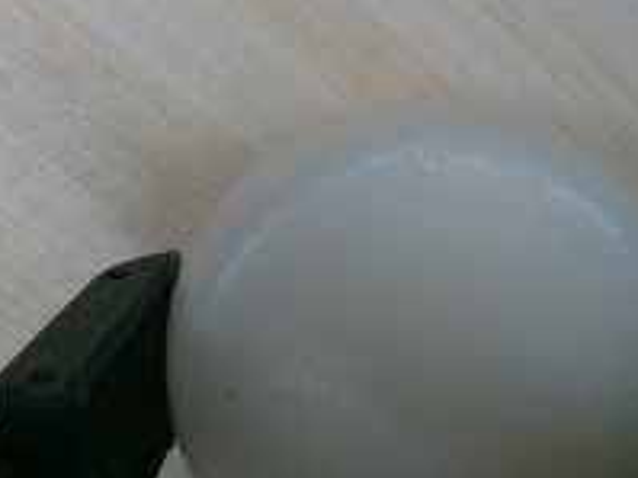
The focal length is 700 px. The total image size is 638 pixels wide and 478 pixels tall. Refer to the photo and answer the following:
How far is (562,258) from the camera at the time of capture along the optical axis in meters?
0.072

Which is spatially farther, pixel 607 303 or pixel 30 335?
pixel 30 335

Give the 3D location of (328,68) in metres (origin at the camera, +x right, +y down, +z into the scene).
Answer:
(0.002, -0.026, 0.109)

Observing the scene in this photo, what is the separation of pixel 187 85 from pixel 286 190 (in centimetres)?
4.4

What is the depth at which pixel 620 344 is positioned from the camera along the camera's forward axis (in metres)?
0.073

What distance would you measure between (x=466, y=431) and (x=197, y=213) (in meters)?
0.060

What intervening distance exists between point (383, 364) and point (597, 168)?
0.032m

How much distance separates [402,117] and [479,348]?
0.026 meters

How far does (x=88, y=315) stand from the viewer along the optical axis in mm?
78

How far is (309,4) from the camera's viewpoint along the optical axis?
4.20 inches

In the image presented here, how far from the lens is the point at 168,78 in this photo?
110 millimetres

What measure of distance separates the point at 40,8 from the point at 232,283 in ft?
0.201

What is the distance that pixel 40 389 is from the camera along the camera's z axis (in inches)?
2.55

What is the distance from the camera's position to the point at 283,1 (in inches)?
4.20

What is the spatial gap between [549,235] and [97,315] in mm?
50

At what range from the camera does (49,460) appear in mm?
66

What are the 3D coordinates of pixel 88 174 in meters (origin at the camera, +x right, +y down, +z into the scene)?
(-0.037, -0.010, 0.115)

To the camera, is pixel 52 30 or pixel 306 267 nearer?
pixel 306 267

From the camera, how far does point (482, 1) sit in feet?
0.346

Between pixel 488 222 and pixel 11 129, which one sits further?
pixel 11 129

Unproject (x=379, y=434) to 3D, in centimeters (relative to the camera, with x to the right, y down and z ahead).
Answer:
(0.7, 2.1, 7.6)
